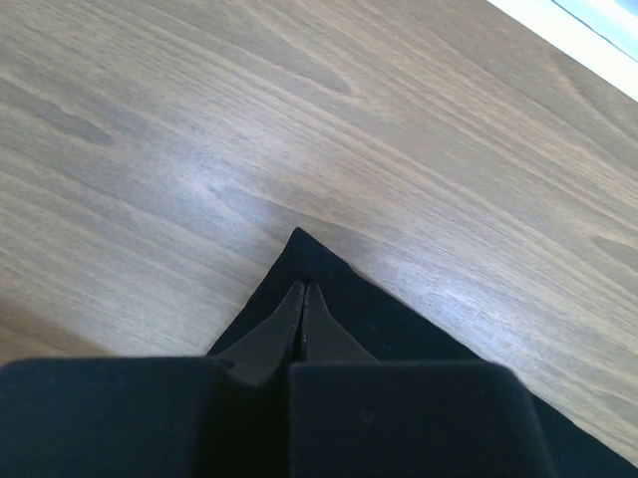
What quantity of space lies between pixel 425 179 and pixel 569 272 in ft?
0.302

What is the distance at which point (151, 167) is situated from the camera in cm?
18.4

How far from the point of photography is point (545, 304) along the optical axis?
0.204 metres

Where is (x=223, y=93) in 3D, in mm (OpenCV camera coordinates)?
(-46, -71, 183)

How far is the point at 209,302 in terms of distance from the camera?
0.193 metres

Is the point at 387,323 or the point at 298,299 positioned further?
the point at 387,323

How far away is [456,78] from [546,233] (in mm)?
92

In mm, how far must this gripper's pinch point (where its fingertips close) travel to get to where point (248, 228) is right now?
57

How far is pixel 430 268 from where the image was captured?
0.198m

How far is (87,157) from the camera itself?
0.182m

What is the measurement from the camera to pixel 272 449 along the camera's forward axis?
0.202ft

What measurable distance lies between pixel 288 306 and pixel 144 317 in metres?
0.108

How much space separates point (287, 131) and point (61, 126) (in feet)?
0.346

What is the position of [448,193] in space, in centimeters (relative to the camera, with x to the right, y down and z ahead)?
(6.3, -2.5, 19.4)

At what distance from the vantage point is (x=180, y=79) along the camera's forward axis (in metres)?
0.181

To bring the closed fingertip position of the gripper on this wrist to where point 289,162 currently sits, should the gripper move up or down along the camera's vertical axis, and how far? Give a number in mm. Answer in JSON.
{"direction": "up", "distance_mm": 58}

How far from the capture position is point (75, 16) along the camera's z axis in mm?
175

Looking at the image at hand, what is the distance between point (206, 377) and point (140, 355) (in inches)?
7.12

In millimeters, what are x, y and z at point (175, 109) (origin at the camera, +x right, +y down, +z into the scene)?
(-68, -63, 182)

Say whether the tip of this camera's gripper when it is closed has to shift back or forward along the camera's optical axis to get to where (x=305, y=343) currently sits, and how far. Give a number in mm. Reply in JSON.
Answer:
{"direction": "back", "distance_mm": 59}

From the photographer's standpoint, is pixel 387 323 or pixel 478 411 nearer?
pixel 478 411

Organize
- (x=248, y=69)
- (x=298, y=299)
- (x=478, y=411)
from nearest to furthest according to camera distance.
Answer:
(x=478, y=411), (x=298, y=299), (x=248, y=69)

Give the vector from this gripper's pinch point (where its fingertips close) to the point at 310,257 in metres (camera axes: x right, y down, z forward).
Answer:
(0.001, -0.012, 0.044)

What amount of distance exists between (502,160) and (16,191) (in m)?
0.235

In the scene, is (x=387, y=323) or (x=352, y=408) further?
(x=387, y=323)

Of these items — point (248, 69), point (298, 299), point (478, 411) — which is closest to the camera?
point (478, 411)

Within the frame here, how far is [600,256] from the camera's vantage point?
0.203 metres
